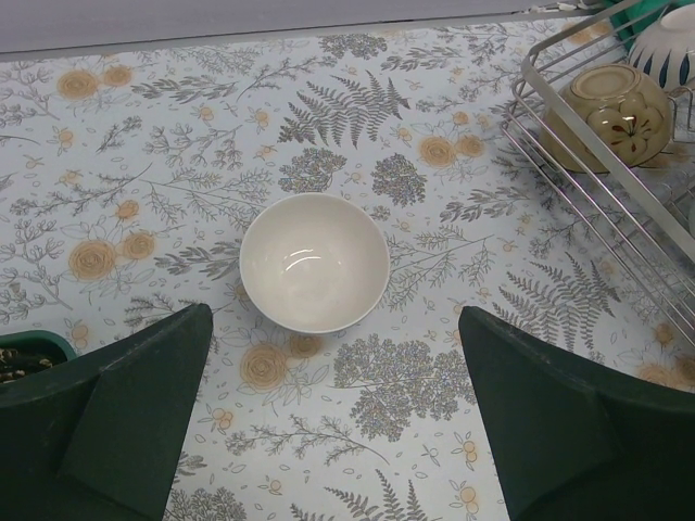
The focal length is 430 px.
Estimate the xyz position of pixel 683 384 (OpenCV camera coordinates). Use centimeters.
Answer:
(32.7, 11.4, 39.9)

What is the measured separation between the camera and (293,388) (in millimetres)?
358

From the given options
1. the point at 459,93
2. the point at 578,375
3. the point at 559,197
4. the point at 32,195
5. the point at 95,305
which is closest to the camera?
the point at 578,375

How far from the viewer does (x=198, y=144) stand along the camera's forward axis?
43.2 cm

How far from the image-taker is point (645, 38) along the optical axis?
1.482 ft

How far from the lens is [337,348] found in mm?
374

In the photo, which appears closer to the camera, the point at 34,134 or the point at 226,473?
the point at 226,473

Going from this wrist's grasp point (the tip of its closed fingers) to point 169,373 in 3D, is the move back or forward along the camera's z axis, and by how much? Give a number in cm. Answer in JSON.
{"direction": "back", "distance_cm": 3.5}

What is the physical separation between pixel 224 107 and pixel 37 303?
0.258m

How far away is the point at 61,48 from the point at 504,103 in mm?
506

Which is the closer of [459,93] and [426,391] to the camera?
[426,391]

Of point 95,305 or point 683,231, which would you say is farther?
point 95,305

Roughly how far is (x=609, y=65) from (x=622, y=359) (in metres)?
0.275

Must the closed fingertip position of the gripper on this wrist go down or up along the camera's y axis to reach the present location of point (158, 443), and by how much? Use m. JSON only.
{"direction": "down", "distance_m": 0.028}

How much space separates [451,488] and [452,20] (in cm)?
54.3

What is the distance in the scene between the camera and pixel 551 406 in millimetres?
87

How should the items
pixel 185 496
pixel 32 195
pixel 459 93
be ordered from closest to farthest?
1. pixel 185 496
2. pixel 32 195
3. pixel 459 93

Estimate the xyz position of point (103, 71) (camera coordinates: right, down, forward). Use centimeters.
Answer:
(-25.2, -20.8, 45.2)

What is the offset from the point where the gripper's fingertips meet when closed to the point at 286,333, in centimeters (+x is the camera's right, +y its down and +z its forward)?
(-4.5, 4.3, 22.5)

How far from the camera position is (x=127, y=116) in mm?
435

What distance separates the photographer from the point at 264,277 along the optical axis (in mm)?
361

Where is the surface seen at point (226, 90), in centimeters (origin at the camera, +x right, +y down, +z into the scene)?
(-12.2, -18.9, 46.0)

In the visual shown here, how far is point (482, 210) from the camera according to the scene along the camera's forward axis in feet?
1.449

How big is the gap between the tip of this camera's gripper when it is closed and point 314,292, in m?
0.238

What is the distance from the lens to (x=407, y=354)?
38.0 cm

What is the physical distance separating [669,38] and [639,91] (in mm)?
134
